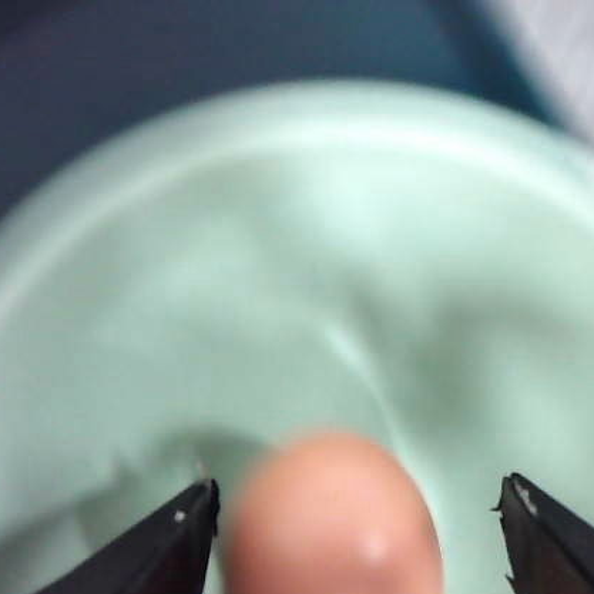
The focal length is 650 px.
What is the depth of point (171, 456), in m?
0.148
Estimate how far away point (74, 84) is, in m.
0.153
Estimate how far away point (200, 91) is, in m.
0.157
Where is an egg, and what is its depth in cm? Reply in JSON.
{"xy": [334, 561], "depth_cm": 10.6}
